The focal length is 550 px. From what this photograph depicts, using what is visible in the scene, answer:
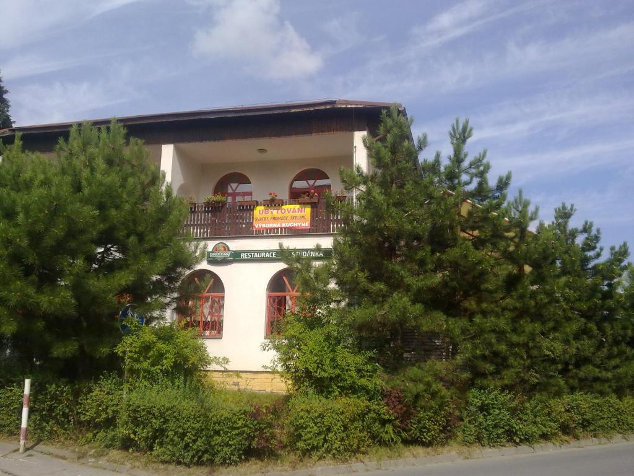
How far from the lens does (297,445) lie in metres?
8.26

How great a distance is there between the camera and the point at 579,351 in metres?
10.6

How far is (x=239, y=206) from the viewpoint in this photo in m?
15.0

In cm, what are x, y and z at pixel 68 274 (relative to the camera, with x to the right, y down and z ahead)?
(-402, 59, 885)

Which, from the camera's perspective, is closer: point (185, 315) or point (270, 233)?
point (185, 315)

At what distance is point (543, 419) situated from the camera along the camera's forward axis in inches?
386

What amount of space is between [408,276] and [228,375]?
418 cm

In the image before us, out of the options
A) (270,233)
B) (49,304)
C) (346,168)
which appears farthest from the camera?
(270,233)

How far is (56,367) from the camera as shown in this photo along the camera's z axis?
9797 millimetres

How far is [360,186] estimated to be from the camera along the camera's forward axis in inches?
411

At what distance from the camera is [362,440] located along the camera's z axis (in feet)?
28.4

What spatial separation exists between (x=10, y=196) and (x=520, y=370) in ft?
30.5

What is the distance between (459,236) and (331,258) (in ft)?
8.02

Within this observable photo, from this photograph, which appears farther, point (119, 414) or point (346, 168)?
point (346, 168)

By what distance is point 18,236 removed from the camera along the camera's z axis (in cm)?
859

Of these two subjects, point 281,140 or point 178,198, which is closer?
point 178,198

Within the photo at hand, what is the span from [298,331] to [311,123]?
717cm

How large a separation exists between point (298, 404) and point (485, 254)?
4294 millimetres

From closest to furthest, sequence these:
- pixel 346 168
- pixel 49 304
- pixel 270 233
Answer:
pixel 49 304, pixel 346 168, pixel 270 233

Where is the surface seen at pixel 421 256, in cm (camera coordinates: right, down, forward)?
(183, 32, 960)

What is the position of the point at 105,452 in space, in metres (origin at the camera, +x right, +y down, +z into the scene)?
(-3.37, 3.42, 8.73)

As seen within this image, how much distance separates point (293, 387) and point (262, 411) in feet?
4.79

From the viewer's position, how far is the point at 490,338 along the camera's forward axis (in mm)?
9500
